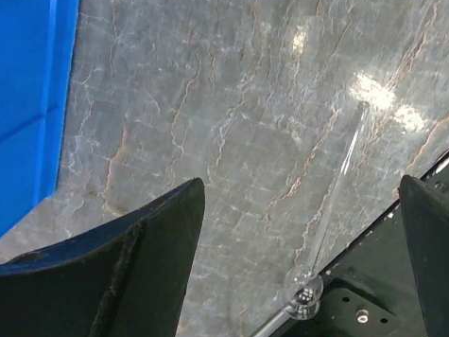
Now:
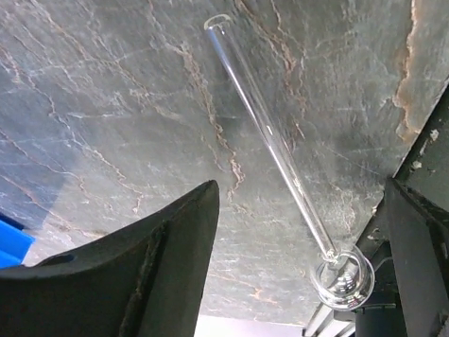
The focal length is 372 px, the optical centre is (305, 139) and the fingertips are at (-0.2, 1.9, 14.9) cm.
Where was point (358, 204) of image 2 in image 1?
[341, 238]
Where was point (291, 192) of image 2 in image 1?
[313, 215]
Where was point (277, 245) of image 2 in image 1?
[255, 265]
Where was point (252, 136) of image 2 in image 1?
[325, 167]
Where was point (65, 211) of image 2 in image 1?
[124, 177]
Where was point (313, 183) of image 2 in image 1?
[328, 211]
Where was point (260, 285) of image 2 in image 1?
[187, 321]
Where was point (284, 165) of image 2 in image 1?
[329, 193]
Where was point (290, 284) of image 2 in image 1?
[220, 324]
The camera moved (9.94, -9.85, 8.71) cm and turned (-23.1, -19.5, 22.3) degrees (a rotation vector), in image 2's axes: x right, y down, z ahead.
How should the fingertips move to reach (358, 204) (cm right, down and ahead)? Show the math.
Same point in image 1: (341, 238)
Lens distortion: small
Without the rotation = (341, 238) rotated by (23.1, 19.5, -22.3) degrees = (484, 40)
Shift in y = 40 - 204 = -164 px
Pixels from centre = 40 - 139 = -99 px
Depth = (focal length × move down - pixels from centre × move ahead) / shift = (372 × (-9.85) - (-99) × 8.71) / (-164) = (-3664.2 - (-862.29)) / (-164) = -2801.91 / (-164) = 17.1 cm
Right of the camera = (x - centre x) × depth / focal length = (358 - 305) × 17.1 / 372 = 2.4 cm
Down from the camera = (y - centre y) × depth / focal length = (204 - 139) × 17.1 / 372 = 3.0 cm
From the fingertips = (right, down, depth) - fingertips = (2.4, 3.0, 17.1) - (-0.2, 1.9, 14.9) = (2.6, 1.1, 2.2) cm
Would closing now pinch that exact spot? no
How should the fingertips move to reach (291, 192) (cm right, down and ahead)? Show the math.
Same point in image 1: (313, 215)
Lens distortion: small
Without the rotation = (313, 215) rotated by (23.1, 19.5, -22.3) degrees = (445, 29)
Shift in y = 29 - 192 = -163 px
Pixels from centre = 29 - 139 = -110 px
Depth = (focal length × move down - pixels from centre × move ahead) / shift = (372 × (-9.85) - (-110) × 8.71) / (-163) = (-3664.2 - (-958.1)) / (-163) = -2706.1 / (-163) = 16.6 cm
Right of the camera = (x - centre x) × depth / focal length = (291 - 305) × 16.6 / 372 = -0.6 cm
Down from the camera = (y - centre y) × depth / focal length = (192 - 139) × 16.6 / 372 = 2.4 cm
From the fingertips = (right, down, depth) - fingertips = (-0.6, 2.4, 16.6) - (-0.2, 1.9, 14.9) = (-0.4, 0.5, 1.7) cm
Would closing now pinch that exact spot? maybe
